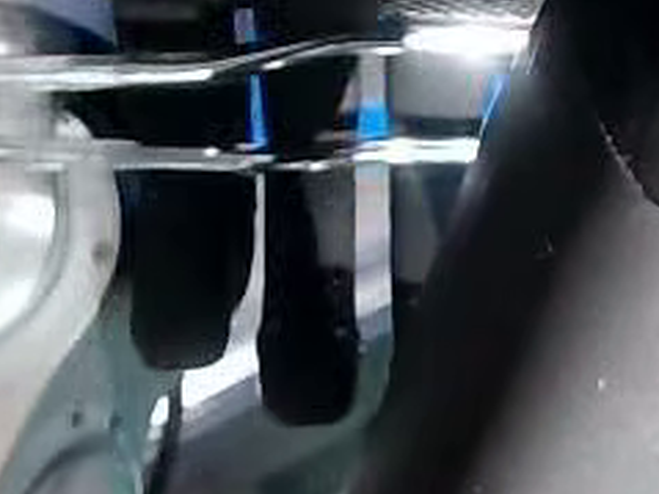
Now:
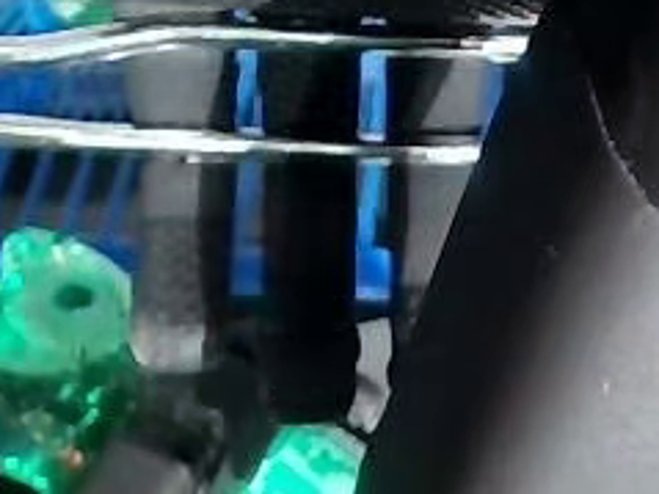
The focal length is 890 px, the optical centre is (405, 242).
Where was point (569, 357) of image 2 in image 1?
moved
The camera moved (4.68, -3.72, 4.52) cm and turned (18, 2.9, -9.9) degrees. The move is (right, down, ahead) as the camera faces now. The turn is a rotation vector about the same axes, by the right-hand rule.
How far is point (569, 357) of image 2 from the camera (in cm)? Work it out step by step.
Same point in image 1: it moved, so can't triangulate
Depth ≈ 6.9 cm
